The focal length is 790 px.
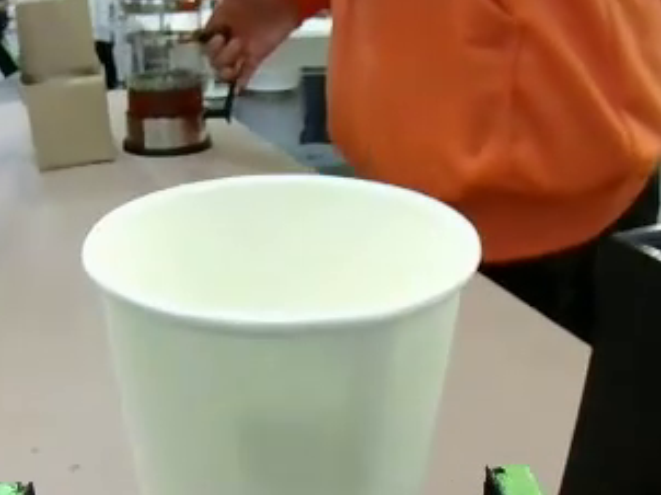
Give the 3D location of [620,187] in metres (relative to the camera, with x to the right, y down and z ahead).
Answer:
(0.241, -0.051, 0.631)

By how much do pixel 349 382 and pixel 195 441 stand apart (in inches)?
1.33

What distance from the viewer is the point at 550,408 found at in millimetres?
405

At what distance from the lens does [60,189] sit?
28.71 inches

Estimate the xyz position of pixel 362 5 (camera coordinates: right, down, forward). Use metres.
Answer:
(0.031, -0.212, 0.679)

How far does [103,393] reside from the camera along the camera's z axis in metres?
0.407

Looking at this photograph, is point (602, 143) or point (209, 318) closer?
point (209, 318)

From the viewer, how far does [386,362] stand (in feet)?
0.499

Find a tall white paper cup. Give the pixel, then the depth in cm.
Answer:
[281,447], 15.2 cm

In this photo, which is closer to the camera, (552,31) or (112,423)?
(112,423)

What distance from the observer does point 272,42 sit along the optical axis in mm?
865

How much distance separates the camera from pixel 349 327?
14.4cm

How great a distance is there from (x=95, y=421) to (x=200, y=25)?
0.576 m

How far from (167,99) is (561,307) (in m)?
0.451

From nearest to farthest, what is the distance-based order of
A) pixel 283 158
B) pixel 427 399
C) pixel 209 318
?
pixel 209 318 < pixel 427 399 < pixel 283 158

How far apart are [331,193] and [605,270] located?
99 mm

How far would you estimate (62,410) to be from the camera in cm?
38.8

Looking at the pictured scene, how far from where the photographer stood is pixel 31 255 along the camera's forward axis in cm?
57.8
